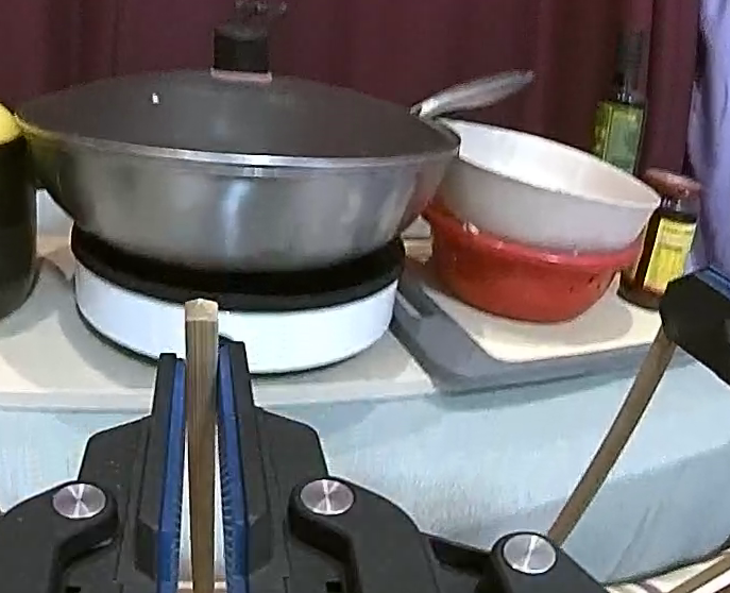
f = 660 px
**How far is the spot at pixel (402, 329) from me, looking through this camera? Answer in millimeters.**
526mm.

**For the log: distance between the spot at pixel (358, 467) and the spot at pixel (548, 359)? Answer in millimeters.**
189mm.

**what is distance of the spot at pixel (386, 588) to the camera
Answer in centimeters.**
7cm.

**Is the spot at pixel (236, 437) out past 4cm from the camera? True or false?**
True.

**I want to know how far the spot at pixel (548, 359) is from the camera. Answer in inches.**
20in.

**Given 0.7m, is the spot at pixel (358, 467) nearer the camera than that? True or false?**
True.

